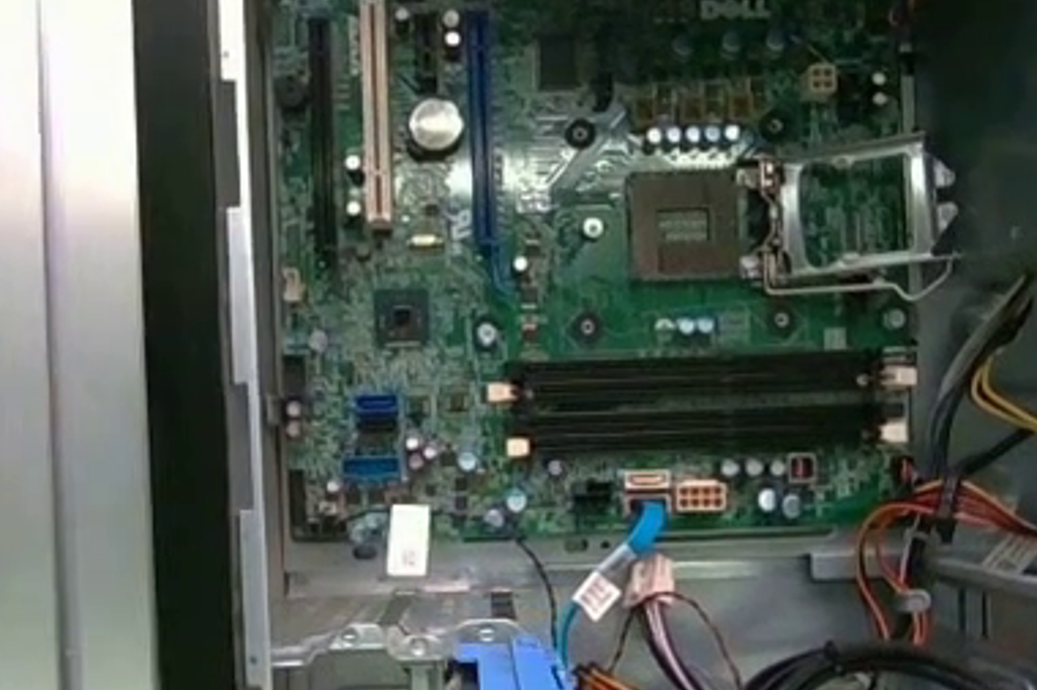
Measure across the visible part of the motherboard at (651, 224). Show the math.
Physical span ≈ 24.4 cm
Edges: (274, 230), (913, 221)
Span in the image = √((913 − 274)² + (230 − 221)²) = 639 px
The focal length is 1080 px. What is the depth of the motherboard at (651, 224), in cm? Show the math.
Depth = focal length × physical span / span in the image = 1080 × 24.4 / 639 = 41.2 cm
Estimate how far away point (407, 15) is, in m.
0.406
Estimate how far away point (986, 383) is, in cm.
38.5
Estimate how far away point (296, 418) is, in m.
0.410
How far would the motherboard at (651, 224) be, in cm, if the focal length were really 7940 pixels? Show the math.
Depth = focal length × physical span / span in the image = 7940 × 24.4 / 639 = 303.2 cm
